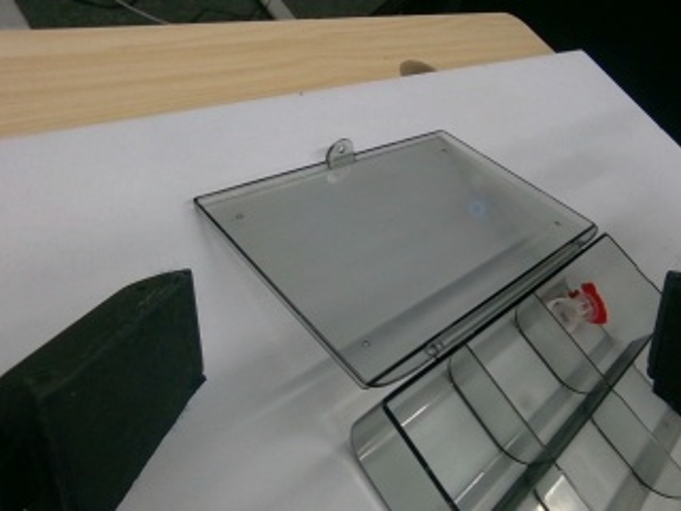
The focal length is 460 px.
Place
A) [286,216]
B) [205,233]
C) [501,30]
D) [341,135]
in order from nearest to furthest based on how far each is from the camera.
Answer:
[205,233] → [286,216] → [341,135] → [501,30]

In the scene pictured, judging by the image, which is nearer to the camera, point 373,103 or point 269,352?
point 269,352

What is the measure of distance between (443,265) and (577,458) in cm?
11.8

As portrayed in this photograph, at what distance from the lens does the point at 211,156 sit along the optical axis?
0.246 m

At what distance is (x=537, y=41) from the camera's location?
1.764 ft

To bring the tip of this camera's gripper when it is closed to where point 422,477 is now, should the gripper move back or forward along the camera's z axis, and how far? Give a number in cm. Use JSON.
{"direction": "forward", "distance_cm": 3.6}

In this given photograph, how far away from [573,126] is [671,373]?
0.387 meters

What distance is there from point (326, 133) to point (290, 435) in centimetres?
17.9

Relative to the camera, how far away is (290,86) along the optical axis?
333 millimetres

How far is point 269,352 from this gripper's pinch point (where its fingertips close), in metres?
0.106

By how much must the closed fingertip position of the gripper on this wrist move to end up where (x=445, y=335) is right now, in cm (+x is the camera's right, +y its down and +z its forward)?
(2.1, 2.3, 6.3)

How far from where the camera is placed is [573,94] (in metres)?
0.439

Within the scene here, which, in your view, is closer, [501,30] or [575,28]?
[501,30]

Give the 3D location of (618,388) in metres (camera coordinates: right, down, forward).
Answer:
(0.158, 0.076, 0.248)

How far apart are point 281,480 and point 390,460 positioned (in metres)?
0.043

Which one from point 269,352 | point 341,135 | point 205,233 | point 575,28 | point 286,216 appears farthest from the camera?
point 575,28

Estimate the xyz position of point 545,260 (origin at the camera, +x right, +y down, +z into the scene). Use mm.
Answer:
(102, 3, 220)

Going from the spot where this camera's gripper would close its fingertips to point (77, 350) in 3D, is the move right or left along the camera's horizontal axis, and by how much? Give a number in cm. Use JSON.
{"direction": "left", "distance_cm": 5.3}

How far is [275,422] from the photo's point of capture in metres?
0.184

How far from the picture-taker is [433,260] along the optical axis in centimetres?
25.7

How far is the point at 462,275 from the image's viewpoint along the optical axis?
258 mm

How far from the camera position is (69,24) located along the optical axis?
125.9 centimetres

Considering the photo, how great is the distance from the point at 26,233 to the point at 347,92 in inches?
8.05

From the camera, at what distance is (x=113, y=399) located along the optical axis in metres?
0.065

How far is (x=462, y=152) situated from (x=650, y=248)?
0.172 metres

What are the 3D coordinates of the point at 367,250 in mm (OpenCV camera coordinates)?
(15, -3, 247)

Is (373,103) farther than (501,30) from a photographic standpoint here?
No
